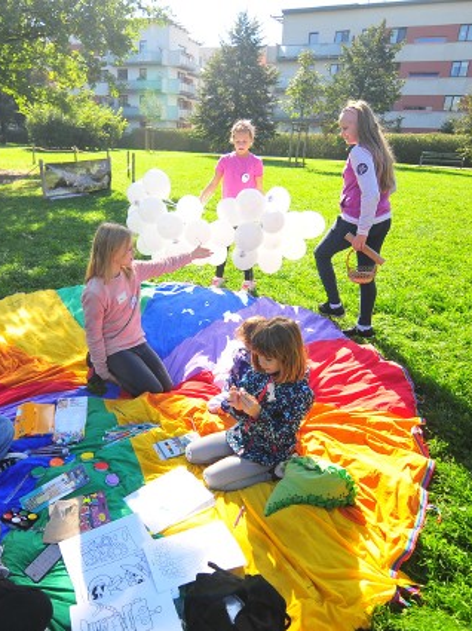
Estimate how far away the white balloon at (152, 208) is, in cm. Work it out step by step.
Edge pixels: (138, 210), (167, 210)
Real size ≈ 30.2 cm
Size in the image = 167 − 138 = 29 px
Focal length ≈ 480 px
Depth = focal length × real size ÷ size in the image = 480 × 30.2 ÷ 29 = 499.9 cm
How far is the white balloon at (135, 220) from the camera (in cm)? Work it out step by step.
Edge pixels: (129, 206), (139, 235)
Real size ≈ 34.2 cm
Size in the image = √((139 − 129)² + (235 − 206)²) = 31 px
Depth = focal length × real size ÷ size in the image = 480 × 34.2 ÷ 31 = 529.5 cm
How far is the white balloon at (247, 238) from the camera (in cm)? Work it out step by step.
Edge pixels: (248, 222), (248, 251)
Real size ≈ 30.6 cm
Size in the image = 251 − 222 = 29 px
Depth = focal length × real size ÷ size in the image = 480 × 30.6 ÷ 29 = 506.5 cm
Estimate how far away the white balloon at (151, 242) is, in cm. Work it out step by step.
Edge pixels: (153, 223), (154, 257)
Real size ≈ 37.4 cm
Size in the image = √((154 − 153)² + (257 − 223)²) = 34 px
Depth = focal length × real size ÷ size in the image = 480 × 37.4 ÷ 34 = 528.0 cm
